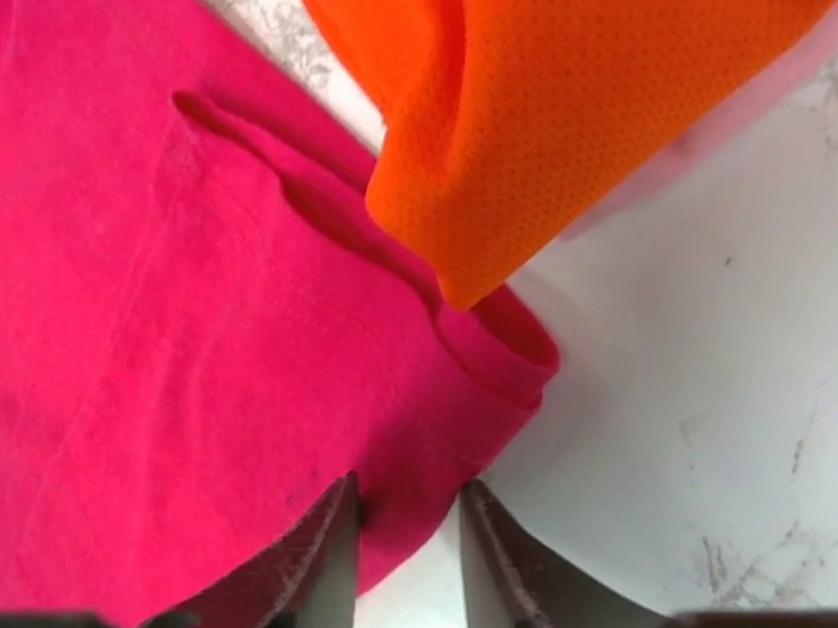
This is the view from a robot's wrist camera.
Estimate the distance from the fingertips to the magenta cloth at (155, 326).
4.1 inches
